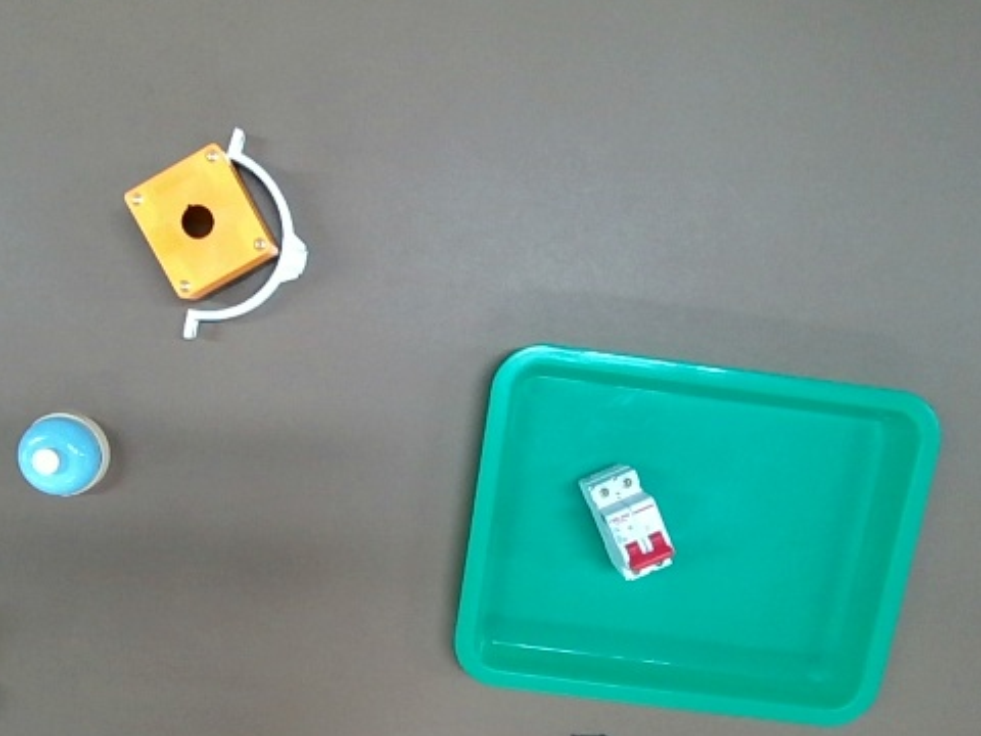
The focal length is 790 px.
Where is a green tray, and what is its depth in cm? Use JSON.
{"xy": [785, 483], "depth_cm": 60.4}
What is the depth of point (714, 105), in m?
0.56
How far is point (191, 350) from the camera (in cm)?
59.6
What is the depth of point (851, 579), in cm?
61.4
